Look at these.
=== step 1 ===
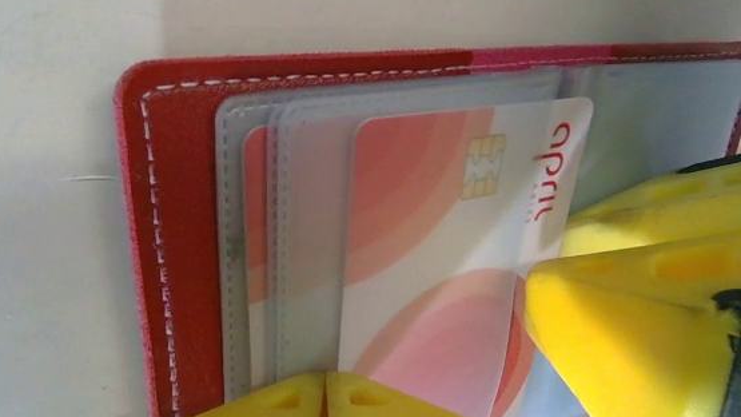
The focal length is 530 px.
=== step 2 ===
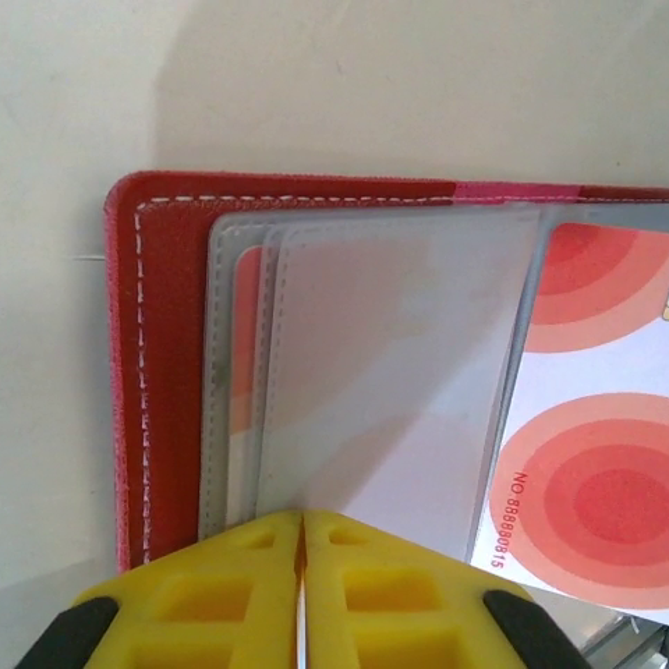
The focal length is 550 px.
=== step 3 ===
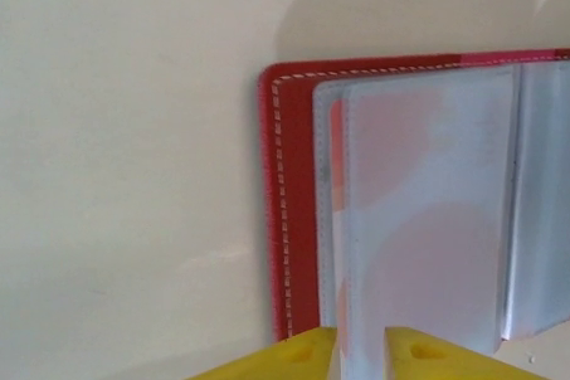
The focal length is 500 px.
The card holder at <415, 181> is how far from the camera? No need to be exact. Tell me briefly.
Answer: Looks like 13 centimeters.
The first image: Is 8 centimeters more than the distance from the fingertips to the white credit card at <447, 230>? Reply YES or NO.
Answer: YES
